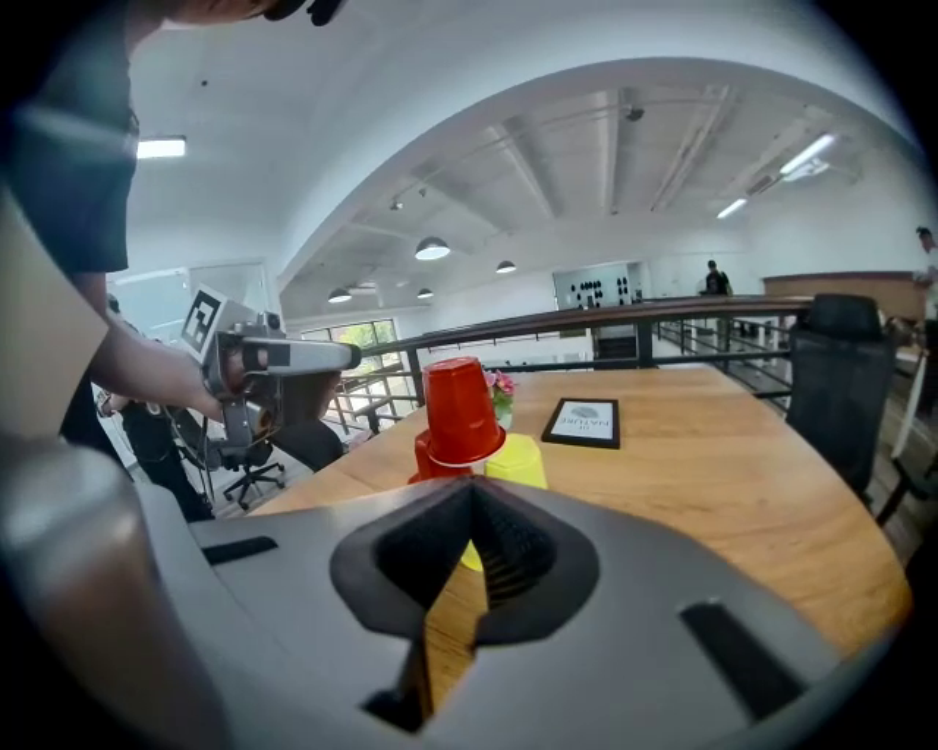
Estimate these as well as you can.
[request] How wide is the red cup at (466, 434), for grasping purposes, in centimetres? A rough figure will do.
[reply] About 5cm.
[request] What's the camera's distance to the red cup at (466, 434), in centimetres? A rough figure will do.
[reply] Somewhere near 17cm.
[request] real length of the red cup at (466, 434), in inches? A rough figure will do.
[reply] It's 3in long.
